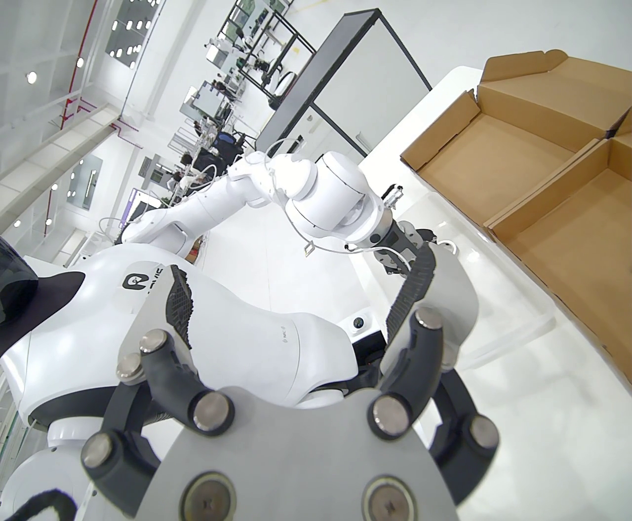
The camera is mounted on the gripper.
[request] Between the point at [127, 149] and the point at [204, 93], which is further from where the shot was taken? Use a full sentence.
[reply] Between the point at [127, 149] and the point at [204, 93], the one that lies farther from the camera is the point at [127, 149].
[request] Please identify which of the point at [39, 186] and the point at [300, 394] is nearest the camera. Use a full sentence.
[reply] Of the point at [39, 186] and the point at [300, 394], the shallower in depth is the point at [300, 394].
[request] Are the camera and the point at [264, 270] less than 5.6 m apart? Return a boolean.
[reply] true
[request] What's the camera's distance to the point at [377, 418], in metres? Use a full sentence.
[reply] The estimated depth of the point at [377, 418] from the camera is 0.05 m.
[request] Can you estimate how far the point at [300, 394] is from the point at [377, 418], in metres? Use a full sentence.
[reply] The point at [300, 394] lies at a distance from the point at [377, 418] of about 0.51 m.
[request] Please report the distance between the lens and the point at [214, 61]. [metres] Use a full sentence.
[reply] In this image, the depth of the point at [214, 61] is roughly 4.02 m.
